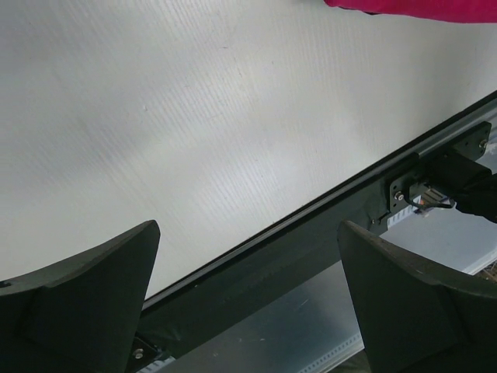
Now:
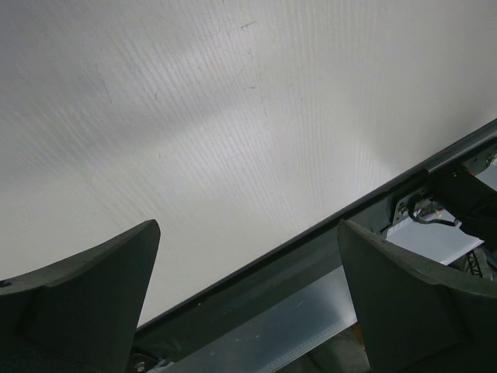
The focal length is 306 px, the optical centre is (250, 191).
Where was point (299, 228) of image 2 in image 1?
[290, 205]
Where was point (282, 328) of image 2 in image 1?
[289, 333]
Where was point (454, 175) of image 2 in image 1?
[445, 156]
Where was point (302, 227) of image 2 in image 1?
[293, 205]
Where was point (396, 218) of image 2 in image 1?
[393, 205]
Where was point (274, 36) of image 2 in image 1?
[239, 0]
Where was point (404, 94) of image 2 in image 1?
[374, 65]
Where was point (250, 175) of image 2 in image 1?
[233, 138]
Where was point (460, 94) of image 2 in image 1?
[434, 70]
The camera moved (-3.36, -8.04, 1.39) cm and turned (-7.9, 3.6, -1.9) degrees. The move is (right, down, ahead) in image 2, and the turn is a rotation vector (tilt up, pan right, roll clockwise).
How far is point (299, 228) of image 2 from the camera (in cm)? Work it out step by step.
Match in image 1: (290, 205)
Lens distortion: small
Without the rotation = (290, 205) rotated by (7.9, -3.6, 1.9) degrees = (271, 164)
Shift in y = 164 − 228 = -64 px
Pixels from centre = 164 − 191 = -27 px
Depth = (focal length × move down − pixels from centre × move ahead) / shift = (306 × (-8.04) − (-27) × 1.39) / (-64) = (-2460.24 − (-37.53)) / (-64) = -2422.71 / (-64) = 37.9 cm
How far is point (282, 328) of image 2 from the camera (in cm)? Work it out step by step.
Match in image 1: (289, 333)
Lens distortion: small
Without the rotation = (289, 333) rotated by (7.9, -3.6, 1.9) degrees = (264, 285)
Shift in y = 285 − 328 = -43 px
Pixels from centre = 285 − 191 = 94 px
Depth = (focal length × move down − pixels from centre × move ahead) / shift = (306 × (-8.04) − 94 × 1.39) / (-43) = (-2460.24 − 130.66) / (-43) = -2590.9 / (-43) = 60.3 cm
